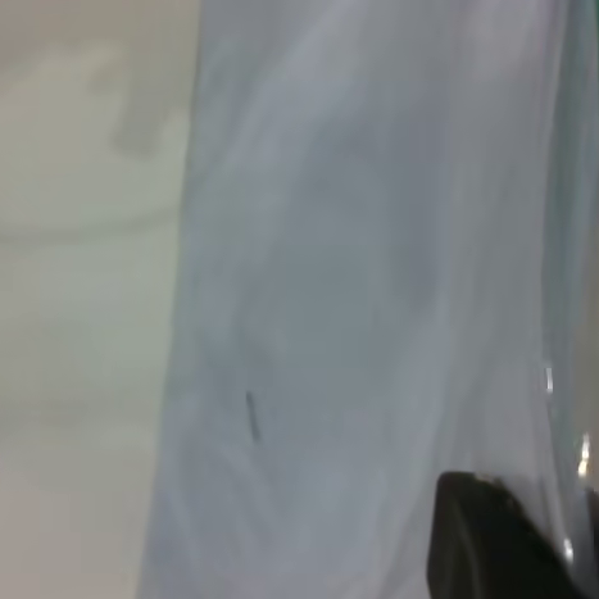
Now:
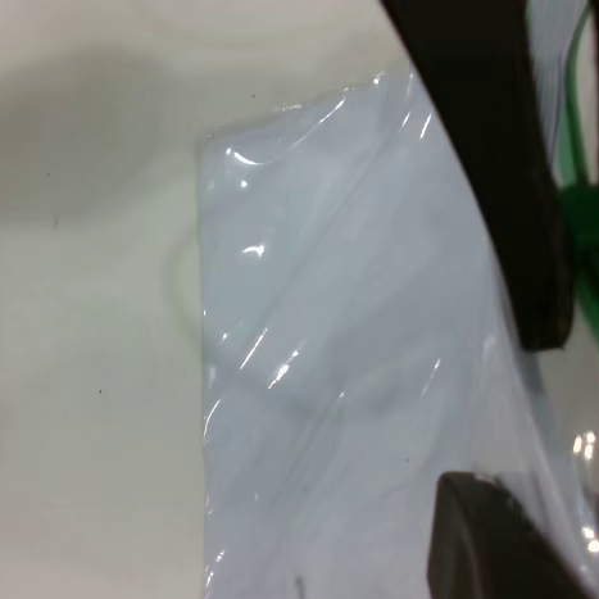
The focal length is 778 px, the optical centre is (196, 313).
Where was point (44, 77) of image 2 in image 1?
out of view
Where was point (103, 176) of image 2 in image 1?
out of view
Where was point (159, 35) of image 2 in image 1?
out of view
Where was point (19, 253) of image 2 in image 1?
out of view
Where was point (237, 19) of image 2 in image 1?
out of view
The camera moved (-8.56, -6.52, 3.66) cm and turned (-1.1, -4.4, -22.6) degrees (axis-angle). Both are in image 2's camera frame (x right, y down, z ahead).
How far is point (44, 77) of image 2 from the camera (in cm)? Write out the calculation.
Match in image 1: out of view, so can't triangulate
Depth ≈ 45.4 cm
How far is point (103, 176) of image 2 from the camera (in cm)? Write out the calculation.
Match in image 1: out of view, so can't triangulate
Depth ≈ 40.2 cm
